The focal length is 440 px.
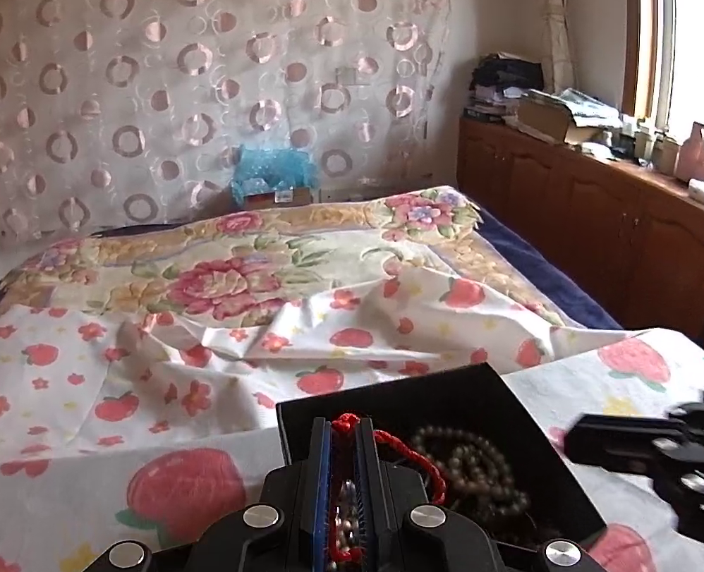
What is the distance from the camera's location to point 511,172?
1.87 meters

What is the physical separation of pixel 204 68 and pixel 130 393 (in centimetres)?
153.0

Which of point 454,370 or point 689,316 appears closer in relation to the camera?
point 454,370

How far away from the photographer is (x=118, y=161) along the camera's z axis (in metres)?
1.69

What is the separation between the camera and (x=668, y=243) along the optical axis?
112.5 cm

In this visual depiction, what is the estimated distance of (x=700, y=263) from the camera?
3.324ft

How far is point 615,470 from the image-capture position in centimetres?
13.6

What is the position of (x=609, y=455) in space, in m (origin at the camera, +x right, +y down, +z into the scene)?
(0.101, 0.064, 0.139)

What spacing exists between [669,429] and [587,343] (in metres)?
0.49

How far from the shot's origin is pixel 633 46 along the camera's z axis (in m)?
1.39

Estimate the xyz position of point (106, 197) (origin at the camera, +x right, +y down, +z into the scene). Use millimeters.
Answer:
(-1117, -430, 1740)

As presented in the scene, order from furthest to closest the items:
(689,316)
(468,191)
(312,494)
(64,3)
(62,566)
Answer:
(468,191)
(64,3)
(689,316)
(62,566)
(312,494)

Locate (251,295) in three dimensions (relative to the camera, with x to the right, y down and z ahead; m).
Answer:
(-0.226, 0.019, 0.963)

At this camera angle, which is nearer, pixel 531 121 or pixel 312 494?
pixel 312 494

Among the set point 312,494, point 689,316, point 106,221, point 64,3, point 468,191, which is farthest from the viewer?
point 468,191

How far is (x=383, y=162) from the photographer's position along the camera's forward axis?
6.861 ft

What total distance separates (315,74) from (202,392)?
1.67m

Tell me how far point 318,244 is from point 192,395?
651 mm

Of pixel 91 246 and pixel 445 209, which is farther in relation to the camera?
pixel 445 209

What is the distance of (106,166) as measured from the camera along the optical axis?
5.502ft

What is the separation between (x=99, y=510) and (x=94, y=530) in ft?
0.05

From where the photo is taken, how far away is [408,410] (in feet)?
0.80

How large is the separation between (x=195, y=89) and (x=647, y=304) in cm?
197.6
